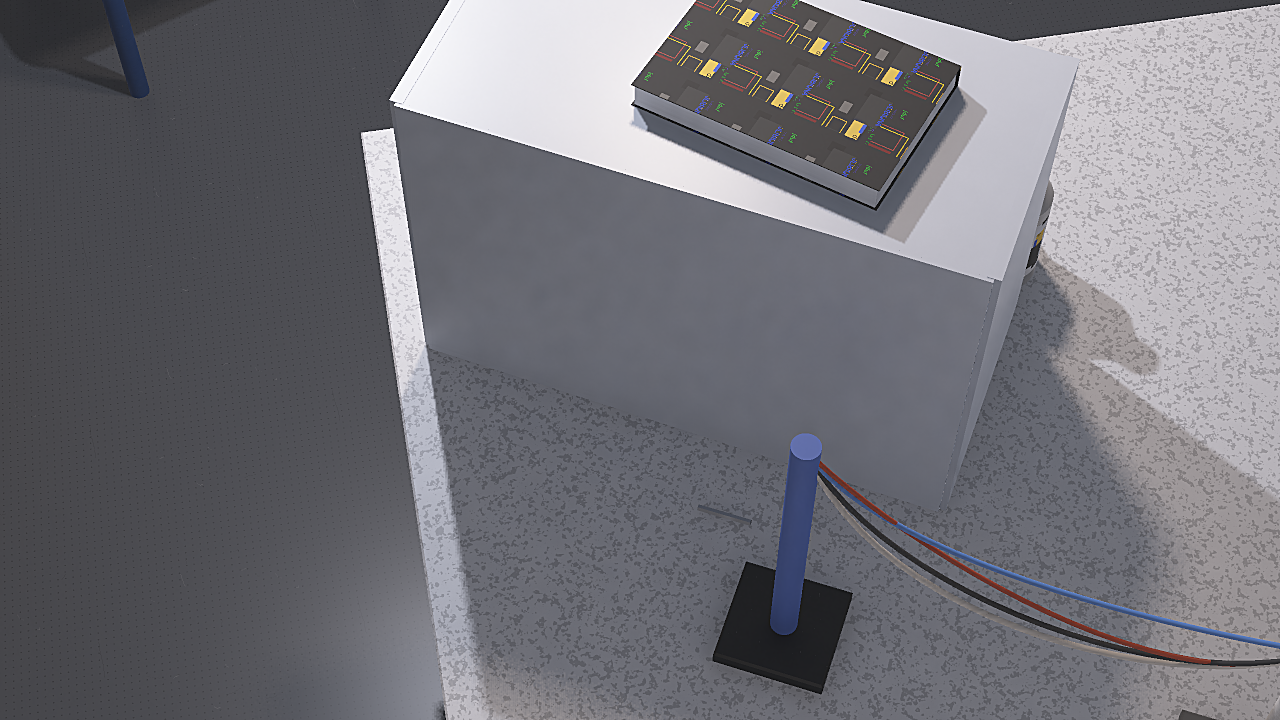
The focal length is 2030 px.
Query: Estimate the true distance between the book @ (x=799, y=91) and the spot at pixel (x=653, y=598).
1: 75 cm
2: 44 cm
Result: 2
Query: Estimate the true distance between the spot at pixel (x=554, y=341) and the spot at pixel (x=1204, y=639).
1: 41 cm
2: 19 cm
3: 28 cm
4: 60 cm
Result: 4
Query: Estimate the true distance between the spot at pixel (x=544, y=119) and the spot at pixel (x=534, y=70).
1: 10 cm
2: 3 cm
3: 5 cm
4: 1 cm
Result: 3
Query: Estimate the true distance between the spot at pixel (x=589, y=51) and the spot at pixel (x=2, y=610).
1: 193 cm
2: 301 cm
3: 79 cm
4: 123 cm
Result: 4
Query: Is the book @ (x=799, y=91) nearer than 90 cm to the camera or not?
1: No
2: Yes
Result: 1
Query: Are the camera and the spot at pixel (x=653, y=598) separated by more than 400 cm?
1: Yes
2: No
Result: 2
